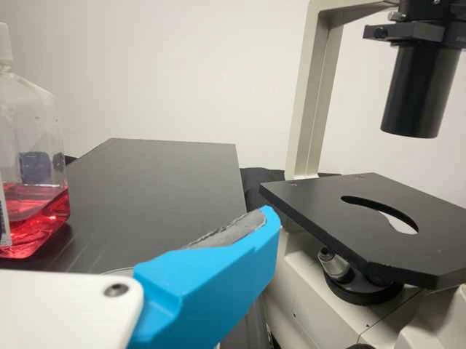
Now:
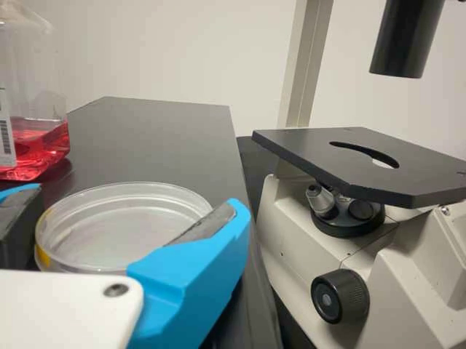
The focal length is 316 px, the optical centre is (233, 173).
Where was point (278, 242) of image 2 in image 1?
[289, 301]
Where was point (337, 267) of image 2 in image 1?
[355, 341]
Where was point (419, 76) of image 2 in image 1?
[435, 135]
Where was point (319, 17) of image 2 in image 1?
[325, 67]
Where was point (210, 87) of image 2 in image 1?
[217, 120]
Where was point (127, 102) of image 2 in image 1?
[133, 144]
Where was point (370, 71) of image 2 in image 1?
[382, 129]
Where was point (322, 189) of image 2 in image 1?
[336, 255]
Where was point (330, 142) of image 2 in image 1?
[341, 197]
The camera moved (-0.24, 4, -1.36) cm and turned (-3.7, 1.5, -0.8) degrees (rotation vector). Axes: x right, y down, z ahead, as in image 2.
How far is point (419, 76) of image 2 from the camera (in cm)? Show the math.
Match in image 1: (435, 135)
Lens distortion: small
Without the rotation = (435, 135) rotated by (3.7, -1.5, 0.8) degrees = (426, 118)
Parallax in y = 118 - 76 = 42 px
Pixels from centre = 118 - 173 = -55 px
Depth = (focal length * move down - pixels from centre * move ahead) / parallax = (316 * 4 - (-55) * (-1.36)) / 42 = (1264 - 74.8) / 42 = 1189.2 / 42 = 28.3 cm
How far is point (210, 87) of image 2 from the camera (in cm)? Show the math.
Match in image 1: (217, 120)
Lens distortion: small
Without the rotation = (217, 120) rotated by (3.7, -1.5, 0.8) degrees = (209, 98)
Parallax in y = 98 - 87 = 11 px
Pixels from centre = 98 - 173 = -75 px
Depth = (focal length * move down - pixels from centre * move ahead) / parallax = (316 * 4 - (-75) * (-1.36)) / 11 = (1264 - 102) / 11 = 1162 / 11 = 105.6 cm
